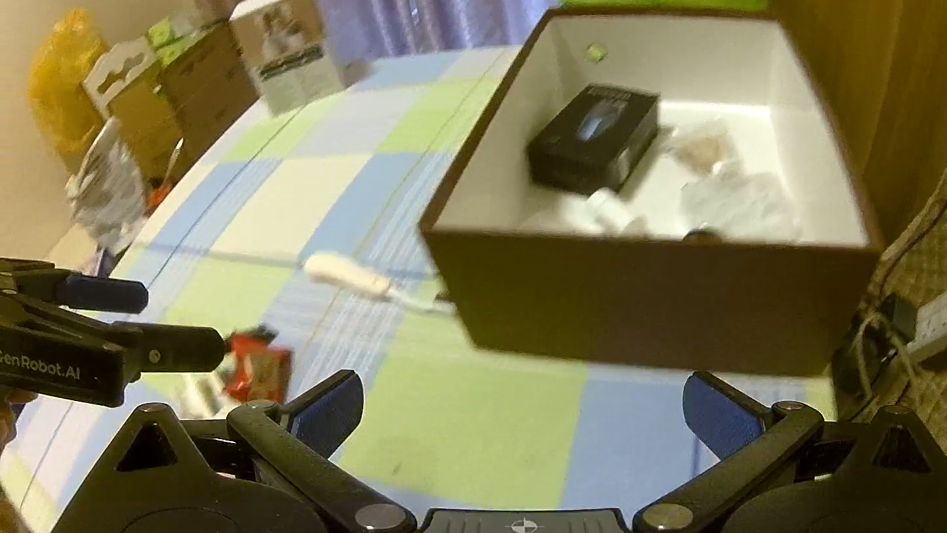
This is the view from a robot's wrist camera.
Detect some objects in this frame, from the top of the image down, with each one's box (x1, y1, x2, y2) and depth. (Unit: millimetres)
- brown open box: [420, 9, 883, 375]; 256 mm
- brown cardboard box: [110, 23, 258, 180]; 1123 mm
- black small box: [527, 85, 658, 195]; 416 mm
- clear plastic bag: [665, 119, 742, 177]; 422 mm
- clear plastic bag: [681, 173, 801, 242]; 365 mm
- white handled tool: [304, 252, 454, 314]; 413 mm
- red snack packet: [226, 333, 292, 403]; 332 mm

